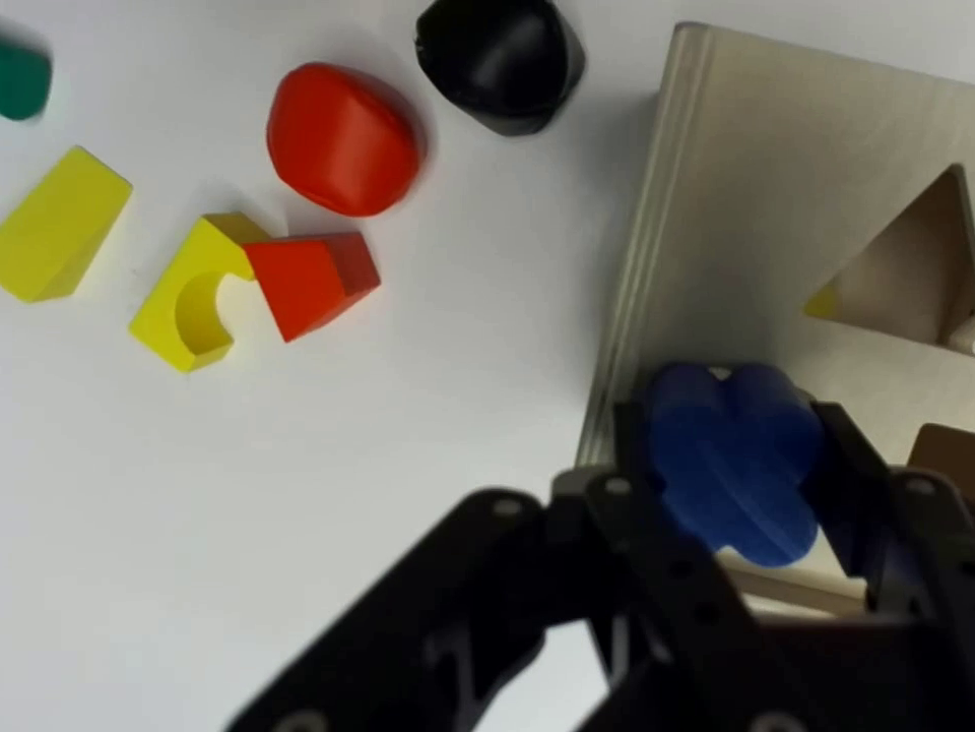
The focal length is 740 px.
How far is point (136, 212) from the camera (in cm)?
32.6
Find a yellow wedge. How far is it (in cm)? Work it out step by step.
Location: (51, 225)
Edge pixels: (8, 292), (104, 164)
Size in pixels = √((104 − 8)² + (292 − 164)²) = 160 px
Real size ≈ 6.6 cm
Depth = focal length × real size / size in pixels = 740 × 6.6 / 160 = 30.5 cm
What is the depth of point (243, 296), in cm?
33.2
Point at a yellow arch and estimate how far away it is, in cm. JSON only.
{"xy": [174, 315], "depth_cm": 30.4}
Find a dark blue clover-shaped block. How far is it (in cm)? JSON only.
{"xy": [734, 459], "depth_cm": 15.3}
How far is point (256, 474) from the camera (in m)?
0.356
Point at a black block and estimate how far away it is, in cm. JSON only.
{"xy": [499, 61], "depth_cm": 25.5}
